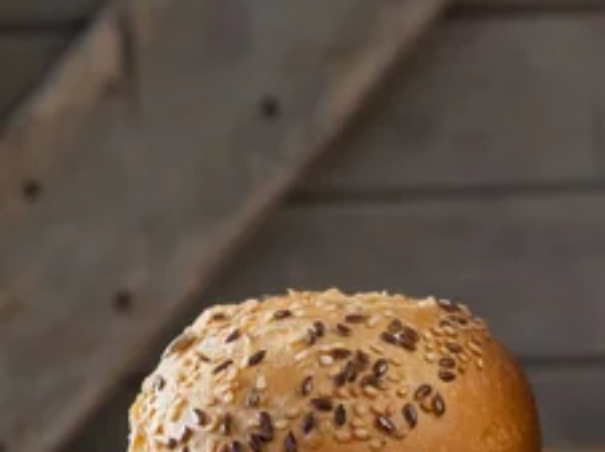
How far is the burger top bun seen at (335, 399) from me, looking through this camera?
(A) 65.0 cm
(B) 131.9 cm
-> (A)
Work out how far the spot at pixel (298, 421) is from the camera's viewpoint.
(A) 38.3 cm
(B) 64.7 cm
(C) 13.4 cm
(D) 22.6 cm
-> (B)
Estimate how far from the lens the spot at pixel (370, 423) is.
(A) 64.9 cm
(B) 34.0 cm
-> (A)
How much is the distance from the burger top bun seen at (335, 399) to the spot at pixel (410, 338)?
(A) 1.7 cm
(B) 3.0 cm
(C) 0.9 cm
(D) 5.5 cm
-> (B)
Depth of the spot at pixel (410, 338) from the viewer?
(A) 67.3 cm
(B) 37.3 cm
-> (A)
